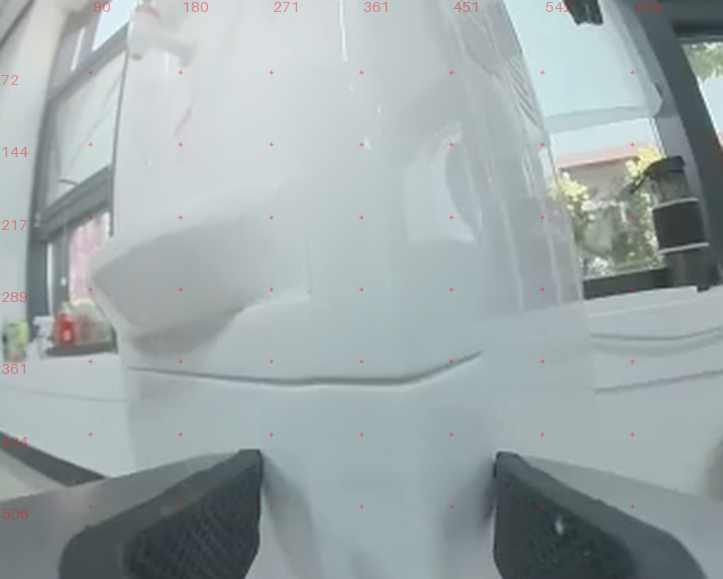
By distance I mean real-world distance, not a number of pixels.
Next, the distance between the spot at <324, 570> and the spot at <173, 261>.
Roughly 4 inches in a straight line.
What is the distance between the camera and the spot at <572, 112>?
27 inches, roughly.
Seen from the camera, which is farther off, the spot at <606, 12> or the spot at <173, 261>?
The spot at <606, 12>, it's more distant.
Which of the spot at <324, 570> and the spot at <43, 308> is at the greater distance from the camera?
The spot at <43, 308> sits farther back.
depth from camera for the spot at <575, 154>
About 28 inches from the camera.
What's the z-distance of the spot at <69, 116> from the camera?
The spot at <69, 116> sits about 60 inches away.
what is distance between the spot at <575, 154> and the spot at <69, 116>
They're about 92 inches apart.
